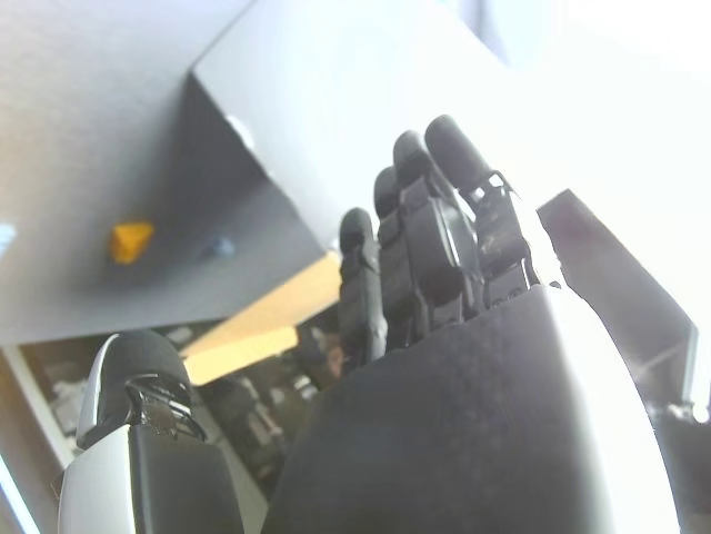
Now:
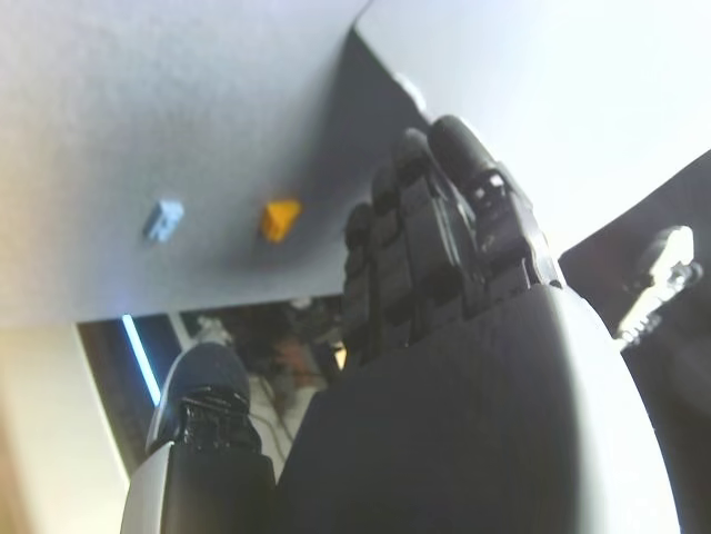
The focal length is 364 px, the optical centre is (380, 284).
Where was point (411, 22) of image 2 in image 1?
[240, 75]
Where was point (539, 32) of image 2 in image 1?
[335, 95]
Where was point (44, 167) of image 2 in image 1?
out of view
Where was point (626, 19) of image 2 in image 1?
[391, 92]
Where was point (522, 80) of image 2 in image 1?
[324, 130]
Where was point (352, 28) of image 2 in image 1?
[190, 72]
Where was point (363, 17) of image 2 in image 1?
[201, 63]
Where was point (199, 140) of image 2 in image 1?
[31, 163]
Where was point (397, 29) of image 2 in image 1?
[228, 78]
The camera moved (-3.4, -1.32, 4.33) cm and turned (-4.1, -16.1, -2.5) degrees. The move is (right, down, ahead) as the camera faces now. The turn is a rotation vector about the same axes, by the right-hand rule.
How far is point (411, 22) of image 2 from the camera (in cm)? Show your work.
Same point in image 1: (240, 75)
Lens distortion: small
Corrected for the turn = (240, 75) rotated by (4.1, 16.1, 2.5) degrees = (354, 50)
Shift in x = 354 − 411 = -57 px
Pixels from centre = 354 − 380 = -26 px
Depth = (focal length × move right − pixels from centre × move ahead) / shift = (364 × (-3.4) − (-26) × 4.33) / (-57) = (-1237.6 − (-112.58)) / (-57) = -1125.02 / (-57) = 19.7 cm
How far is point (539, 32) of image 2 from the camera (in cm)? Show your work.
Same point in image 1: (335, 95)
Lens distortion: small
Corrected for the turn = (335, 95) rotated by (4.1, 16.1, 2.5) degrees = (448, 59)
Shift in x = 448 − 539 = -91 px
Pixels from centre = 448 − 380 = 68 px
Depth = (focal length × move right − pixels from centre × move ahead) / shift = (364 × (-3.4) − 68 × 4.33) / (-91) = (-1237.6 − 294.44) / (-91) = -1532.04 / (-91) = 16.8 cm
